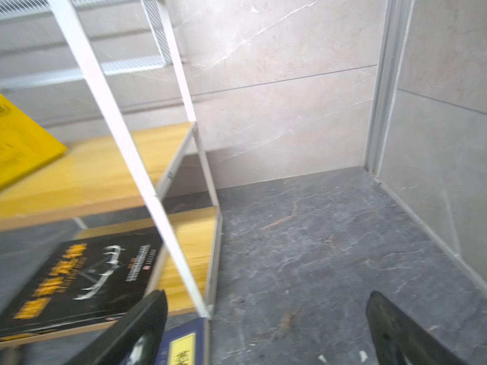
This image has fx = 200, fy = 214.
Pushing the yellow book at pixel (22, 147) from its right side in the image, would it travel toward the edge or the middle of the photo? The edge.
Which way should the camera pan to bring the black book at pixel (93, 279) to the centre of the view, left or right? Left.
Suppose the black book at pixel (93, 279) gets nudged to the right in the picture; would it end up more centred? Yes.
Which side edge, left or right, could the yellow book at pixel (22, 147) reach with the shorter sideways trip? Left.
